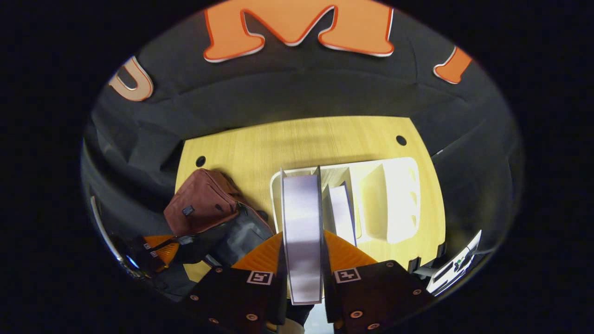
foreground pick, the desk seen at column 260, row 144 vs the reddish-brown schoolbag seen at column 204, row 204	reddish-brown schoolbag
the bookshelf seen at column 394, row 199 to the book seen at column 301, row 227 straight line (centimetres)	28.3
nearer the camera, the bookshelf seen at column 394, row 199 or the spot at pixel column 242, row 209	bookshelf seen at column 394, row 199
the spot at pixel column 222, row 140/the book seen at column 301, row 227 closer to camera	book seen at column 301, row 227
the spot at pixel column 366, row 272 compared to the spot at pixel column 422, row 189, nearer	spot at pixel column 366, row 272
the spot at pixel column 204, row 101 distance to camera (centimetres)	30.4
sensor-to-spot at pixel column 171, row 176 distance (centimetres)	55.1
